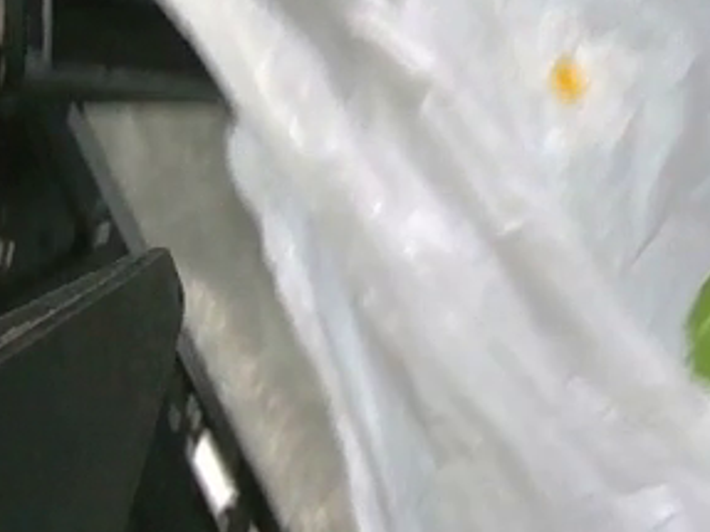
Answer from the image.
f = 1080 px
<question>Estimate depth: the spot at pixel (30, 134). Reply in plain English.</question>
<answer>Close to 20.3 inches.</answer>
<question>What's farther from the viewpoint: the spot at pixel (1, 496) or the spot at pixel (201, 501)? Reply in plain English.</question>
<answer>The spot at pixel (201, 501) lies farther out.</answer>
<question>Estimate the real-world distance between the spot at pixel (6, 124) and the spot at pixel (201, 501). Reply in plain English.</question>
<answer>Close to 7.7 inches.</answer>
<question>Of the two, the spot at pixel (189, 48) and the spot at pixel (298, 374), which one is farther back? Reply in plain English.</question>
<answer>The spot at pixel (298, 374), it's more distant.</answer>
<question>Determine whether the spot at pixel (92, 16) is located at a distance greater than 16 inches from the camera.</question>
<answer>No</answer>
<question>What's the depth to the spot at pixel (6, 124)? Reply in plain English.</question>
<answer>The depth is 20.4 inches.</answer>
